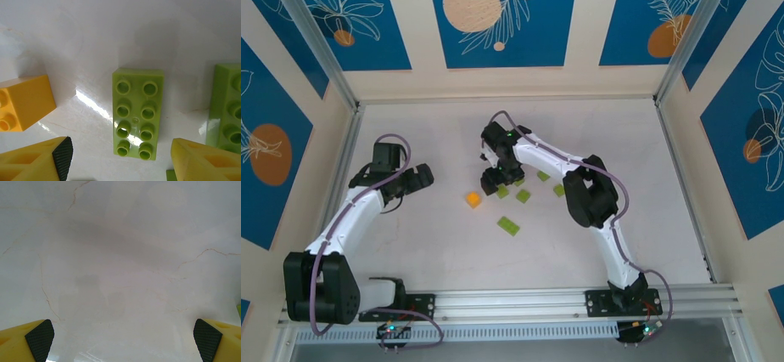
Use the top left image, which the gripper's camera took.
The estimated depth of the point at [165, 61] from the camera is 4.0 in.
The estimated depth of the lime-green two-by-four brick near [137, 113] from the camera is 3.8 in.
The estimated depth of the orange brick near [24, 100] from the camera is 4.0 in.
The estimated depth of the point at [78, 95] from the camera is 4.9 in.
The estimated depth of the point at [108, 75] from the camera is 4.4 in.
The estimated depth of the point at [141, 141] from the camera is 4.1 in.
